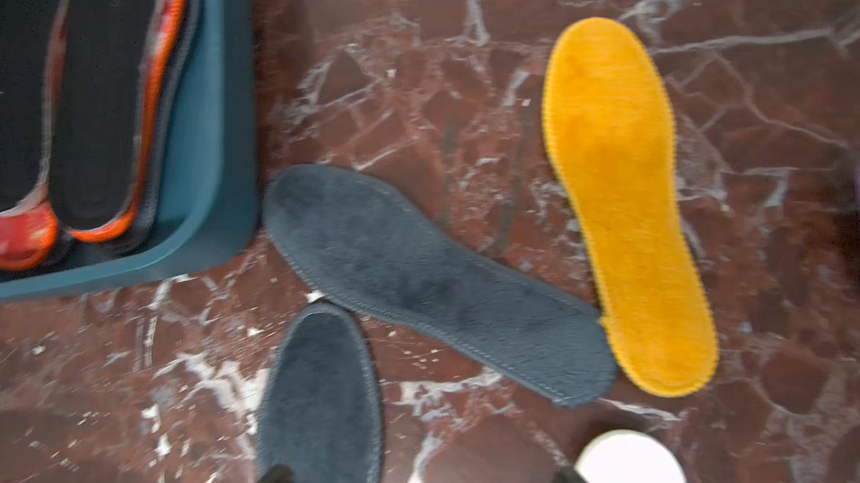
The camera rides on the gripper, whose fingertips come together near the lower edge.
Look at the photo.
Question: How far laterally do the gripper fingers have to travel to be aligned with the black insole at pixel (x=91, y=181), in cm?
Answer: 23 to the left

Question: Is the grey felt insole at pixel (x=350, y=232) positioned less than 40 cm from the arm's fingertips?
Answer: Yes.

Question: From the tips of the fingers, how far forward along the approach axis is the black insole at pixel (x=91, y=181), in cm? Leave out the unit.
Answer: 18

